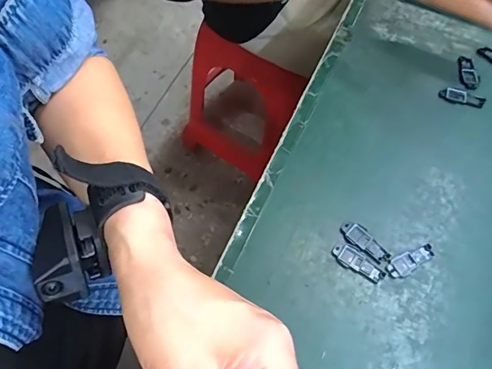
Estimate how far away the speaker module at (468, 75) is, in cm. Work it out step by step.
Opposite edges: (459, 56), (475, 90)
True span ≈ 3.6 cm
Span in the image = sqrt((475 - 459)^2 + (90 - 56)^2) = 38 px
Focal length ≈ 420 px
Depth = focal length * true span / span in the image = 420 * 3.6 / 38 = 39.8 cm
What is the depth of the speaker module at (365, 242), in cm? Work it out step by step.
Opposite edges: (341, 226), (389, 259)
True span ≈ 4.4 cm
Span in the image = sqrt((389 - 341)^2 + (259 - 226)^2) = 58 px
Depth = focal length * true span / span in the image = 420 * 4.4 / 58 = 31.9 cm
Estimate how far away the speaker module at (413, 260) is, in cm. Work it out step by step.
Opposite edges: (388, 273), (432, 251)
True span ≈ 3.7 cm
Span in the image = sqrt((432 - 388)^2 + (273 - 251)^2) = 49 px
Depth = focal length * true span / span in the image = 420 * 3.7 / 49 = 31.7 cm
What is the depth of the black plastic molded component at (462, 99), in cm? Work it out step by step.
Opposite edges: (438, 92), (485, 101)
True span ≈ 4.5 cm
Span in the image = sqrt((485 - 438)^2 + (101 - 92)^2) = 48 px
Depth = focal length * true span / span in the image = 420 * 4.5 / 48 = 39.4 cm
